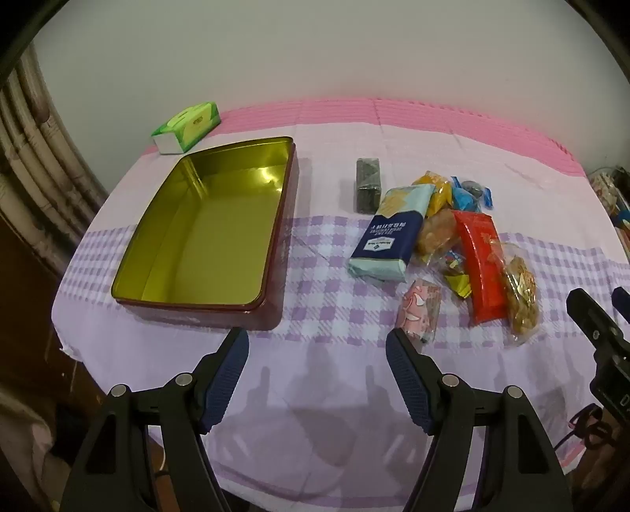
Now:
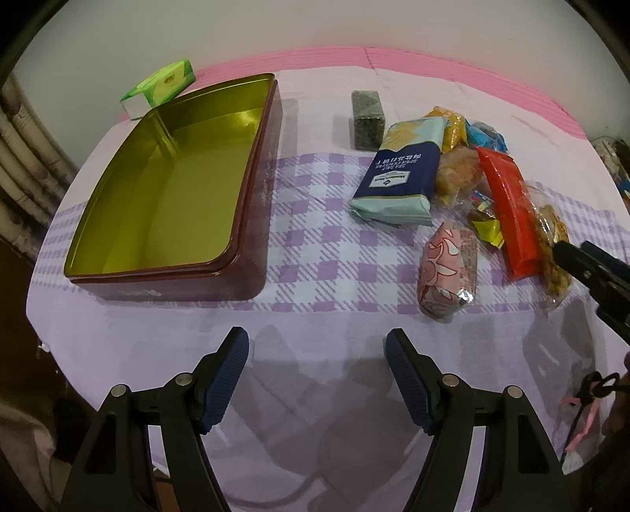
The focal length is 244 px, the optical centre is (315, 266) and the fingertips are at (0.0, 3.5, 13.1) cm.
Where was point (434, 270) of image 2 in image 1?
[404, 316]
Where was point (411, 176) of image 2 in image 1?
[394, 243]
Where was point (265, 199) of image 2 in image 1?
[283, 253]
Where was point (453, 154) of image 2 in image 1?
[436, 218]
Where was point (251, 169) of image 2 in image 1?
[276, 229]
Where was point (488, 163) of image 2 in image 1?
[462, 226]
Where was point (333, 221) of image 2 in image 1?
[334, 275]
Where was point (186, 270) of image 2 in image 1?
[224, 307]
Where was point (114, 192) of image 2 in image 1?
[153, 228]
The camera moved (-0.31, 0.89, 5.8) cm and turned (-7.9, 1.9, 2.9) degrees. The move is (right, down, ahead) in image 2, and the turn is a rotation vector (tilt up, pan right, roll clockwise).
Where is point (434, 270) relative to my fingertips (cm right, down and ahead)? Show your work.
Match in image 1: (404, 316)
Lens distortion: small
Without the rotation = (404, 316) rotated by (7.9, -1.9, -2.9) degrees = (395, 277)
Parallax in x = 395 - 434 = -39 px
Pixels from centre = 395 - 315 = 80 px
Depth = (focal length · move right - pixels from centre · move ahead) / parallax = (244 · (-0.31) - 80 · 5.8) / (-39) = (-75.64 - 464) / (-39) = -539.64 / (-39) = 13.8 cm
Right of the camera ≈ 7.4 cm
Down from the camera ≈ 0.3 cm
From the fingertips = (right, down, depth) - fingertips = (7.4, 0.3, 13.8) - (0.0, 3.5, 13.1) = (7.4, -3.2, 0.7) cm
Between the fingers? no
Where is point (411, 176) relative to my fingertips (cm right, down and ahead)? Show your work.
Match in image 1: (394, 243)
Lens distortion: too large to triangulate
Depth ≈ 15.1 cm
Right of the camera ≈ 6.6 cm
Down from the camera ≈ -6.2 cm
From the fingertips = (right, down, depth) - fingertips = (6.6, -6.2, 15.1) - (0.0, 3.5, 13.1) = (6.6, -9.7, 2.0) cm
Between the fingers? no
